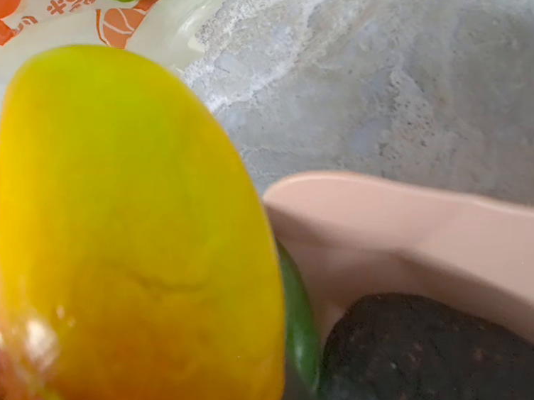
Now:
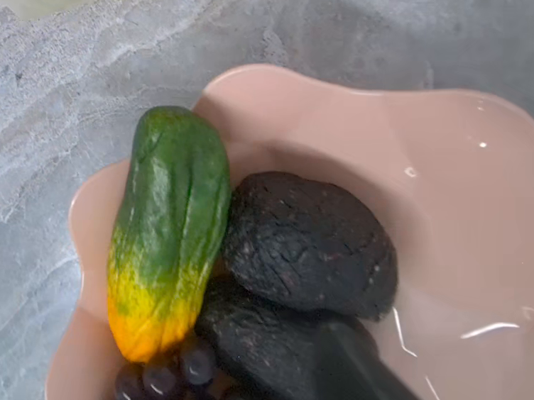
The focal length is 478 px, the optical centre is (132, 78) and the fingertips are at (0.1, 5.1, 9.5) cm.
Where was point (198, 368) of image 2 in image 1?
out of view
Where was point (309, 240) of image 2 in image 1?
out of view
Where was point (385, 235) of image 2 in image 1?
out of view
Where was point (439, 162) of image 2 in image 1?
out of view
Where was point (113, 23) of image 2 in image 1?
[203, 71]
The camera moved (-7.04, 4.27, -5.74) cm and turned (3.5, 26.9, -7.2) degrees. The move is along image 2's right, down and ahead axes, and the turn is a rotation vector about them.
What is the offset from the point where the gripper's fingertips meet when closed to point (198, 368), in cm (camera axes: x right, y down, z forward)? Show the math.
Same point in image 1: out of view, so can't triangulate
Depth ≈ 22.4 cm
Right of the camera ≈ 3.1 cm
Down from the camera ≈ 12.7 cm
From the fingertips = (right, down, depth) − fingertips = (3.1, 12.7, 22.4) − (0.1, 5.1, 9.5) = (3.0, 7.6, 12.9) cm
Between the fingers? no
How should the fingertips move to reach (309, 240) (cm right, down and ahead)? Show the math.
Same point in image 1: out of view, so can't triangulate
Depth ≈ 20.1 cm
Right of the camera ≈ 7.4 cm
Down from the camera ≈ 6.4 cm
From the fingertips = (right, down, depth) − fingertips = (7.4, 6.4, 20.1) − (0.1, 5.1, 9.5) = (7.3, 1.3, 10.6) cm
Between the fingers? no
